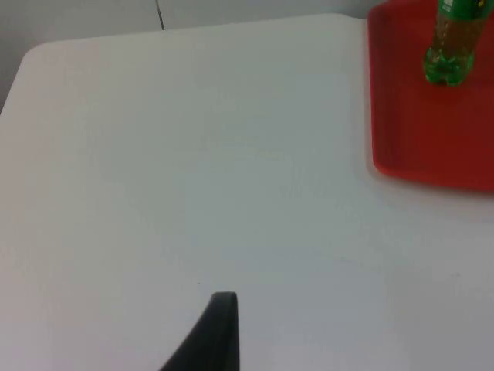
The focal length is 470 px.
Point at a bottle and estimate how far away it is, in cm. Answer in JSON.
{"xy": [448, 59], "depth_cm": 58.1}
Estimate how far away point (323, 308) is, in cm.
42.6
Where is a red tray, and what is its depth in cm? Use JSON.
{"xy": [433, 131], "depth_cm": 55.6}
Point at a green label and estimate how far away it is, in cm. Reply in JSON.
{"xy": [457, 11], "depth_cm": 53.2}
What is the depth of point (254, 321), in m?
0.42
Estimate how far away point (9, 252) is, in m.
0.49
